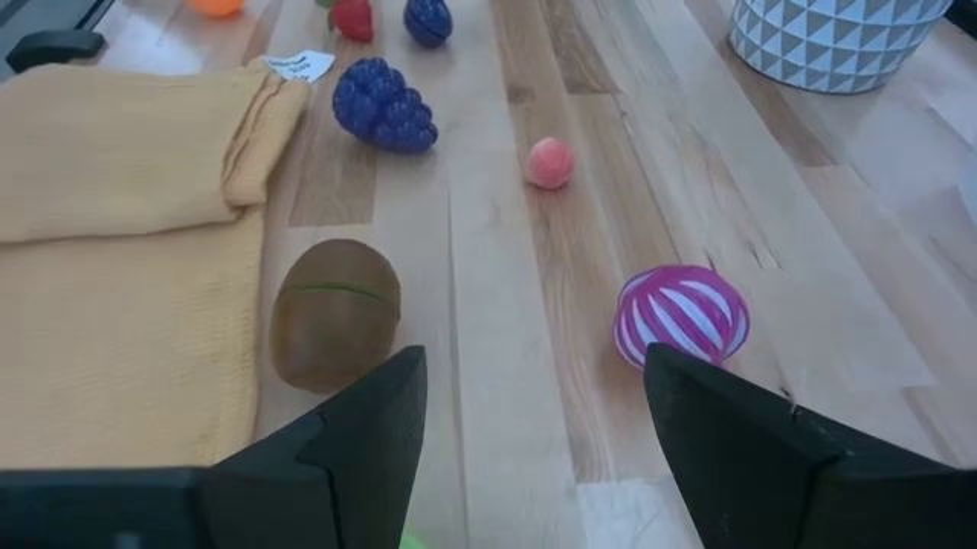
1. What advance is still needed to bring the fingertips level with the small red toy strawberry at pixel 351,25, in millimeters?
326 millimeters
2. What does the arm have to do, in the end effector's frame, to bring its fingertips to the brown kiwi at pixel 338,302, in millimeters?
69 millimeters to the left, 20 millimeters down and 80 millimeters forward
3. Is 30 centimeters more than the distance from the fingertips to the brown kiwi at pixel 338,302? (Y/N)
Y
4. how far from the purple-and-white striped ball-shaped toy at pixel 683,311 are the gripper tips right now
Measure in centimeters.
10.4 centimeters
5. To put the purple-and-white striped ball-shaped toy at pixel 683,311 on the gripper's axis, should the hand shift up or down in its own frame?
down
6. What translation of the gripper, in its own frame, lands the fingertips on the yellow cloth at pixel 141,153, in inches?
8.1 inches to the left, 1.0 inches up and 7.3 inches forward
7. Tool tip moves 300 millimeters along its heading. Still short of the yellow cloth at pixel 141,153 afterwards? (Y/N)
N
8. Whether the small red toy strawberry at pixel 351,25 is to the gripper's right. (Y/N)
N
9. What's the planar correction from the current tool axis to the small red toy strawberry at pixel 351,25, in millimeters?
117 millimeters to the left and 105 millimeters up
